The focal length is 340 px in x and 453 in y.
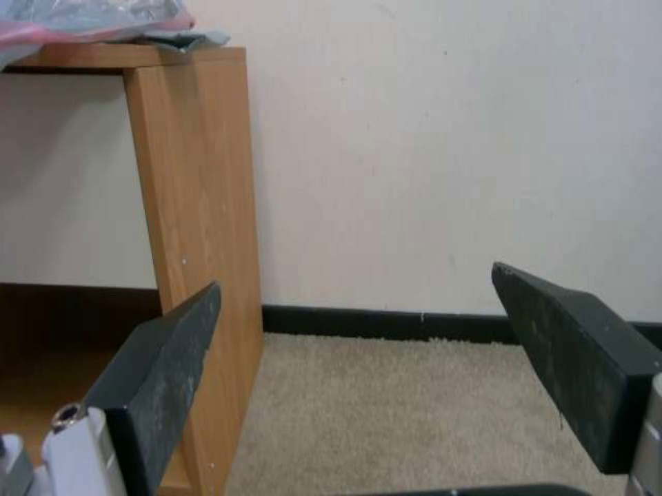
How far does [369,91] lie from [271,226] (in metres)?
0.288

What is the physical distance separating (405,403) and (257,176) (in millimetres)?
442

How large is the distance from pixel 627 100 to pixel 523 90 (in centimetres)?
20.5

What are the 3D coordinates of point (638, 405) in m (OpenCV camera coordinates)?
(0.066, 0.026, 0.072)

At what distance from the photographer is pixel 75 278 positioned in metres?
0.351

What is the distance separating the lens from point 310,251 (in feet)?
2.446

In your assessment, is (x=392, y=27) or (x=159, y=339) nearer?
(x=159, y=339)

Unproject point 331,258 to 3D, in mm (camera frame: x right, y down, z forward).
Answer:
(-2, 18, 753)

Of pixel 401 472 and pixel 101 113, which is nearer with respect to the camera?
pixel 101 113

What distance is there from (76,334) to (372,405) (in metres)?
0.560

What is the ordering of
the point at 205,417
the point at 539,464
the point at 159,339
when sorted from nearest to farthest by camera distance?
the point at 159,339, the point at 205,417, the point at 539,464

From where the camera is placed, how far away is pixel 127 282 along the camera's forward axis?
35.0 centimetres

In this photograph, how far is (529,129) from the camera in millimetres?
660

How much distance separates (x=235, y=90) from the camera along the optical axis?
533 mm

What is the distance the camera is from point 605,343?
0.079m

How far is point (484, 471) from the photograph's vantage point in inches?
21.22

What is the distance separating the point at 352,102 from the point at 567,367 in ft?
1.972

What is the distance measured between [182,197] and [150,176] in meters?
0.055

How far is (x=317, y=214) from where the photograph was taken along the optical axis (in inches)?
28.26

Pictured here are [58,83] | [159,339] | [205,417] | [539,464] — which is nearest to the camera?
[159,339]

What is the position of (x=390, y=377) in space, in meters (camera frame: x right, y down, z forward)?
(0.118, 0.198, 0.682)

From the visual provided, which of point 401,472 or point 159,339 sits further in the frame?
point 401,472

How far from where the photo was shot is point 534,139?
66.6cm
